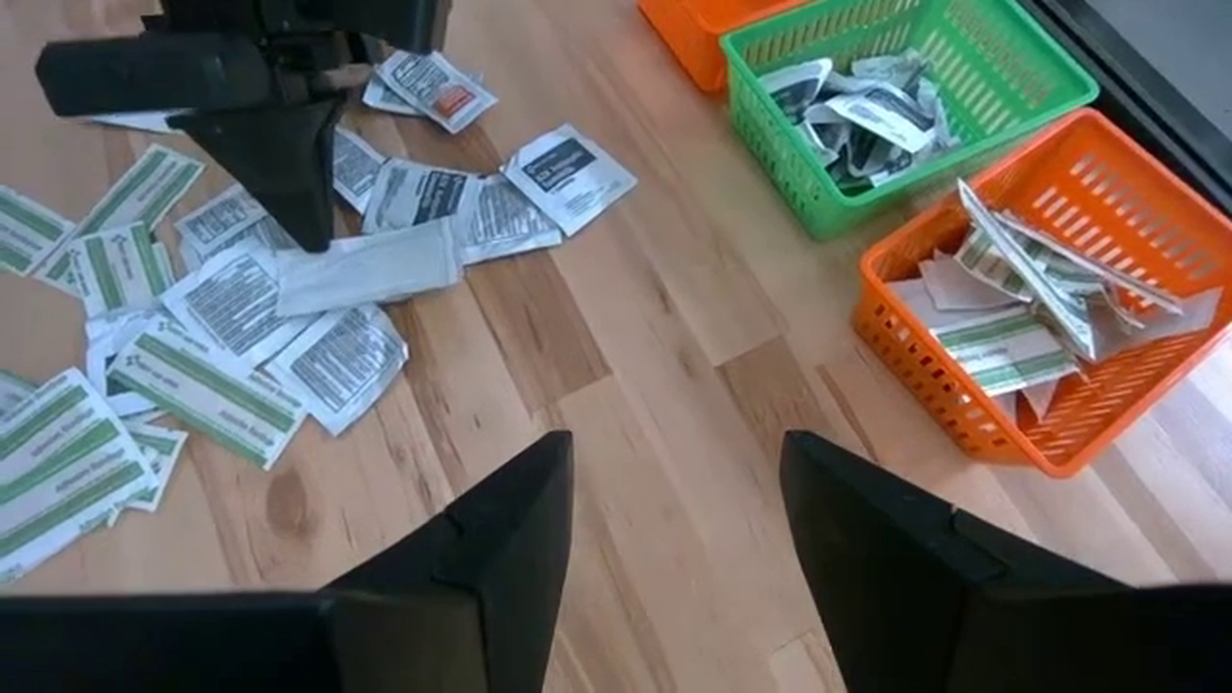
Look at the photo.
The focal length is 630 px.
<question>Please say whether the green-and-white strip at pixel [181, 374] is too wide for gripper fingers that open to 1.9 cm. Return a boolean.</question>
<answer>True</answer>
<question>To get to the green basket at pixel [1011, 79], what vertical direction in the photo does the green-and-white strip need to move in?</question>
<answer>Up</answer>
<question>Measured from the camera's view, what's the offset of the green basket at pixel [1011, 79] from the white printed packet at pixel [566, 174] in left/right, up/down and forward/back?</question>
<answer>Right: 23.4 cm / up: 4.8 cm / back: 0.7 cm</answer>
